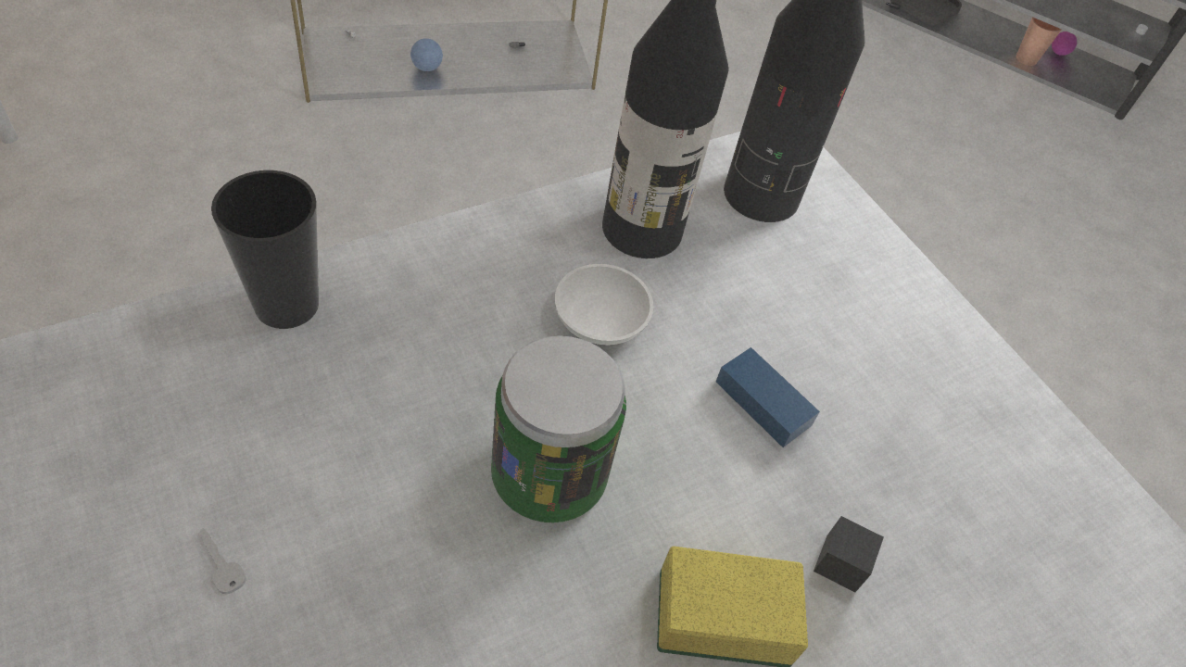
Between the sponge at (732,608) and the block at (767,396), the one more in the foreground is the sponge.
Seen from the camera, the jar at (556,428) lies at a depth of 582 mm.
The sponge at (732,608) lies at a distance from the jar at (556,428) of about 167 mm.
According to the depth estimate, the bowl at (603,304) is 799 mm from the camera.
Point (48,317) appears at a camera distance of 1503 mm.
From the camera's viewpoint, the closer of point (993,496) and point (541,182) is point (993,496).
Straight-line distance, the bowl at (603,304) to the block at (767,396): 162 mm.
